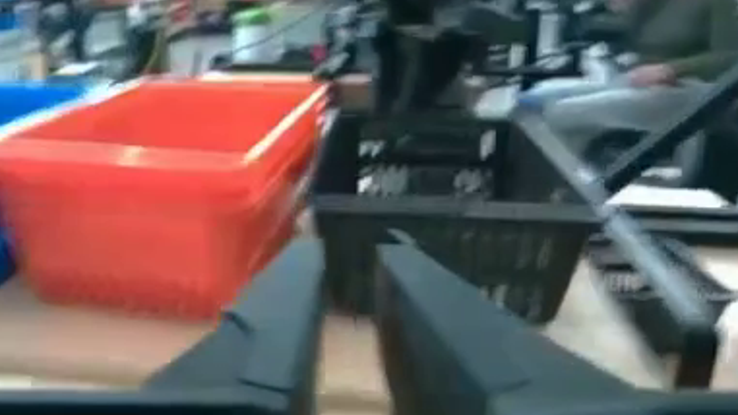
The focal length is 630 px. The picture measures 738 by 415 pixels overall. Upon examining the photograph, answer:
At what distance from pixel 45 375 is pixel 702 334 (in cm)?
22.1

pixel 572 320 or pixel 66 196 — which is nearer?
pixel 66 196

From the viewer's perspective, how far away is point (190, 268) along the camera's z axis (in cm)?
23.2

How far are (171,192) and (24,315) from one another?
94mm

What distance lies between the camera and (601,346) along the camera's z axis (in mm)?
249

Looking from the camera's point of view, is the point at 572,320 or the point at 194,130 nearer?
the point at 572,320

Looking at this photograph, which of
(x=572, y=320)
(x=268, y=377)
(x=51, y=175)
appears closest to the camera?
(x=268, y=377)

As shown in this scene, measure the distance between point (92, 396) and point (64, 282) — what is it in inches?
9.45

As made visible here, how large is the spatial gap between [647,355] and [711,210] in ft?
1.87

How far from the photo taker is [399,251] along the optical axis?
0.10 m

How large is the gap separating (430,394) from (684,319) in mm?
157

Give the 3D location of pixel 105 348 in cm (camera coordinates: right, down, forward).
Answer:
(-10.0, 5.3, 23.2)

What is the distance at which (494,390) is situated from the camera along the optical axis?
0.203 feet

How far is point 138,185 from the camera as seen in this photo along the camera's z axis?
0.715ft

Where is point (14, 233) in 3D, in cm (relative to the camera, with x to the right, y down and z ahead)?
(-14.2, 1.1, 23.8)

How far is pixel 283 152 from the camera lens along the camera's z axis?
10.28 inches

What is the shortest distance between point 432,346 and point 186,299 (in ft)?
0.60

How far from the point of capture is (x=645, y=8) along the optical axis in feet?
5.40

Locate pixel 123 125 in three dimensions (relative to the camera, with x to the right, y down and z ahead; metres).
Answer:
(-0.136, -0.045, 0.332)

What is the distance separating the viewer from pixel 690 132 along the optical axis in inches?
26.24

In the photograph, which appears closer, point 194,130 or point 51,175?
point 51,175

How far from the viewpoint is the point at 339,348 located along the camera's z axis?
0.774 feet

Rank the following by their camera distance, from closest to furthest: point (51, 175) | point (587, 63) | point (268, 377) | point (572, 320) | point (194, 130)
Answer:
point (268, 377)
point (51, 175)
point (572, 320)
point (194, 130)
point (587, 63)
